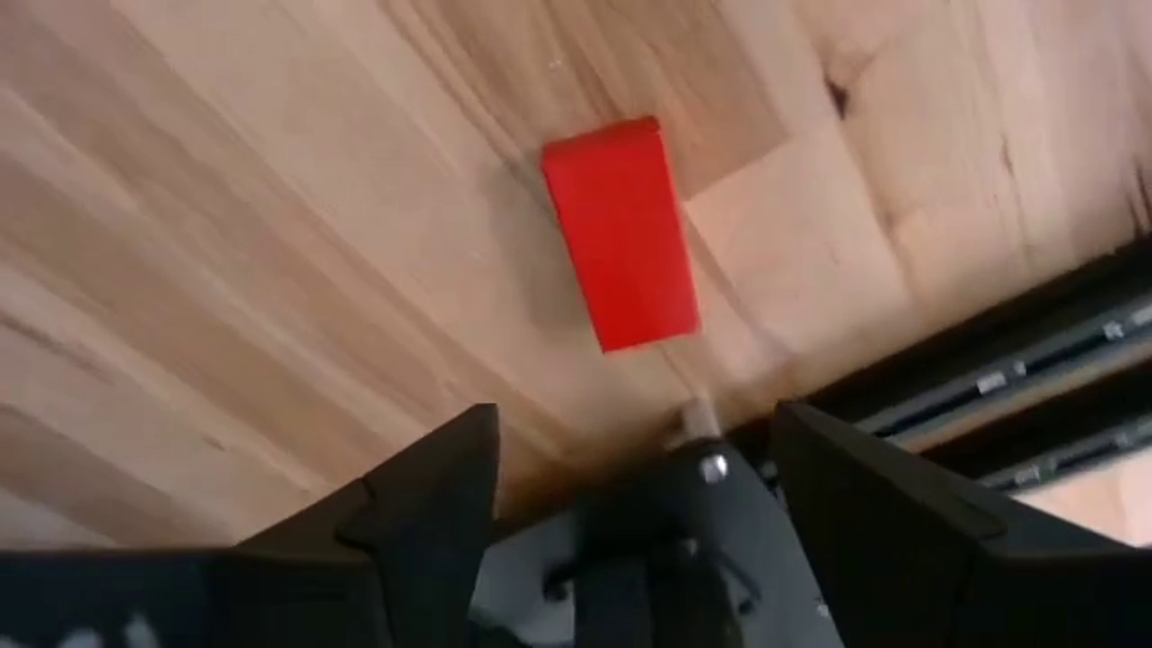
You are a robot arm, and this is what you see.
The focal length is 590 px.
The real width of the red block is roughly 0.03 m.
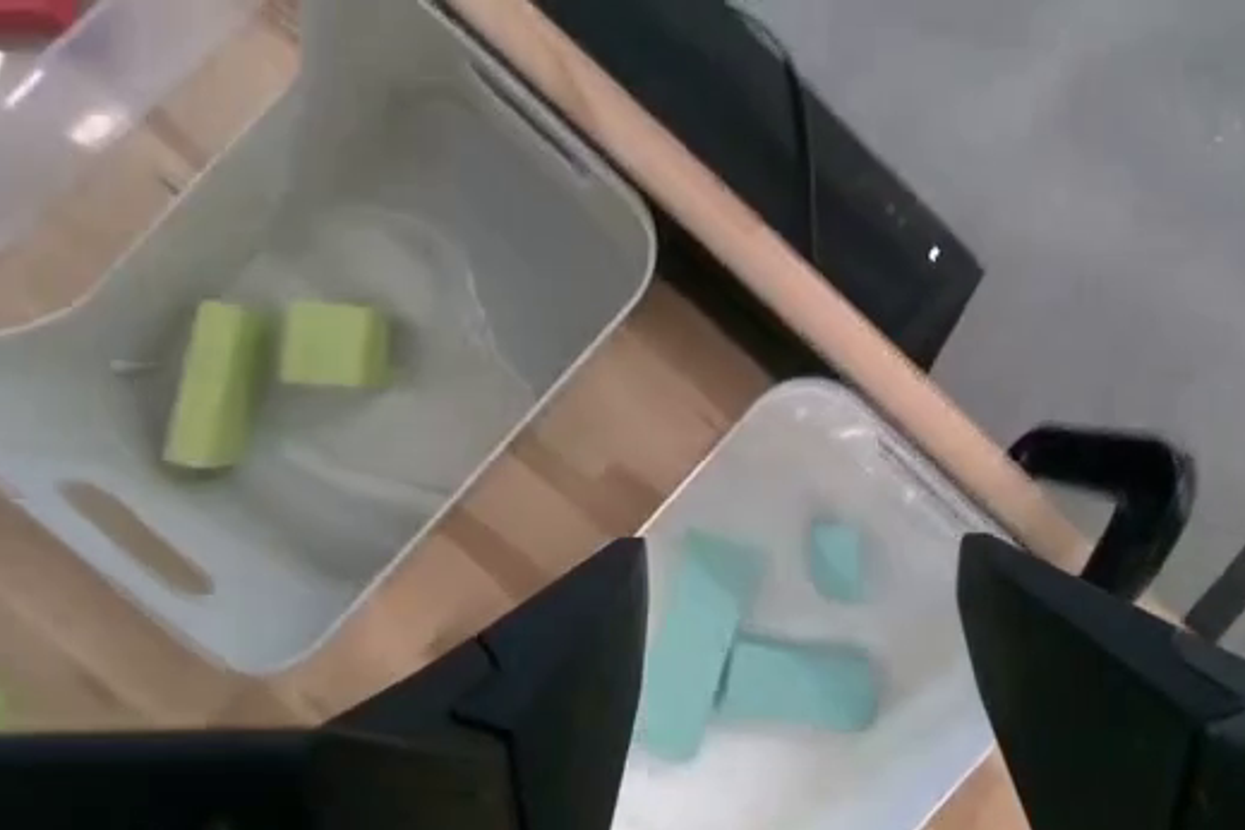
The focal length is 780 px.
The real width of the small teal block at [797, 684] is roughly 0.03 m.
